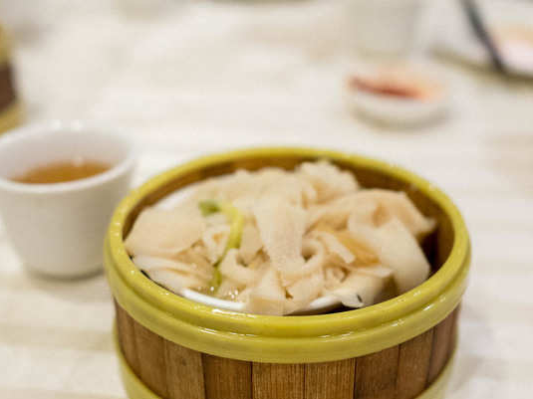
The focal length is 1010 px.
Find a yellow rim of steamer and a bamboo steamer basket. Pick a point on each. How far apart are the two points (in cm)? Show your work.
Yellow rim of steamer: at (287, 329), depth ≈ 41.6 cm
Bamboo steamer basket: at (287, 354), depth ≈ 41.8 cm
Gap in the image plane ≈ 1.0 cm
Depth gap = 41.8 - 41.6 = 0.2 cm
Straight-line distance = √(gap in the image plane² + depth gap²) = √(1.0² + 0.2²) = 1.0 cm
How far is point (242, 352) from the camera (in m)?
0.419
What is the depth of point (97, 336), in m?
0.533
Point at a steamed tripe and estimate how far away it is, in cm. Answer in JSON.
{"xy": [286, 239], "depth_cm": 46.3}
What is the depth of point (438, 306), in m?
0.435
